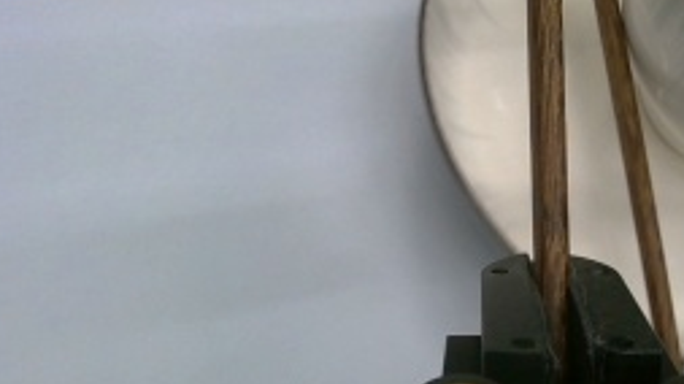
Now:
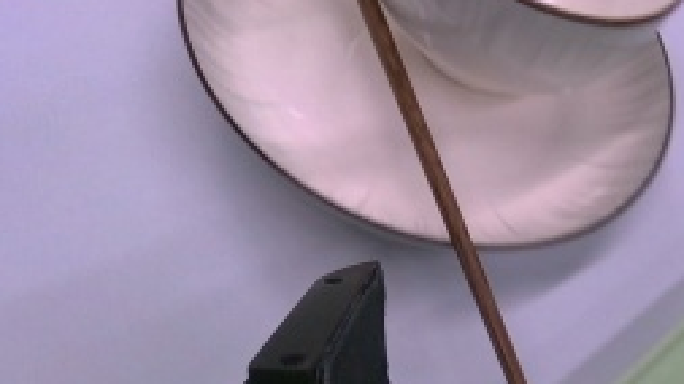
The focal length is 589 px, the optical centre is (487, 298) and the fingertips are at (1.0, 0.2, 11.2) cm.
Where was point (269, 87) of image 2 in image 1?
[481, 118]
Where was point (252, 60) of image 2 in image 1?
[470, 84]
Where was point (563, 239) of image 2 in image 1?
out of view
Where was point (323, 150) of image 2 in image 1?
[522, 199]
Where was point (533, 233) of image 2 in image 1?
out of view
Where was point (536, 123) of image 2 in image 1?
out of view
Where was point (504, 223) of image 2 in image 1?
out of view
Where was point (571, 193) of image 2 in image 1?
out of view
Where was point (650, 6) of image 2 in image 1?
out of view
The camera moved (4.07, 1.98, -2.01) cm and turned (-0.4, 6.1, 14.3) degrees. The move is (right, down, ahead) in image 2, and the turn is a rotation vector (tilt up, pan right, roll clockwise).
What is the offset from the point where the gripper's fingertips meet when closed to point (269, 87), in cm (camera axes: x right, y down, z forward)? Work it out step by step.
Same point in image 1: (481, 118)
Lens distortion: small
With the camera's turn undone = (481, 118) rotated by (0.4, -6.1, -14.3) degrees = (373, 127)
Parallax in x = 373 - 269 = 104 px
Pixels from centre = 373 - 487 = -114 px
Depth = (focal length * move right - pixels from centre * move ahead) / parallax = (589 * 4.07 - (-114) * (-2.01)) / 104 = (2397.23 - 229.14) / 104 = 2168.09 / 104 = 20.8 cm
Right of the camera = (x - centre x) * depth / focal length = (269 - 487) * 20.8 / 589 = -7.7 cm
Down from the camera = (y - centre y) * depth / focal length = (87 - 298) * 20.8 / 589 = -7.5 cm
Offset = (right, down, depth) - fingertips = (-7.7, -7.5, 20.8) - (1.0, 0.2, 11.2) = (-8.7, -7.7, 9.6) cm
Would closing now pinch that exact spot? no
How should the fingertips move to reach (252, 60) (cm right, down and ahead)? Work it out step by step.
Same point in image 1: (470, 84)
Lens distortion: small
With the camera's turn undone = (470, 84) rotated by (0.4, -6.1, -14.3) degrees = (353, 95)
Parallax in x = 353 - 252 = 101 px
Pixels from centre = 353 - 487 = -134 px
Depth = (focal length * move right - pixels from centre * move ahead) / parallax = (589 * 4.07 - (-134) * (-2.01)) / 101 = (2397.23 - 269.34) / 101 = 2127.89 / 101 = 21.1 cm
Right of the camera = (x - centre x) * depth / focal length = (252 - 487) * 21.1 / 589 = -8.4 cm
Down from the camera = (y - centre y) * depth / focal length = (60 - 298) * 21.1 / 589 = -8.5 cm
Offset = (right, down, depth) - fingertips = (-8.4, -8.5, 21.1) - (1.0, 0.2, 11.2) = (-9.4, -8.7, 9.9) cm
Would closing now pinch that exact spot? no
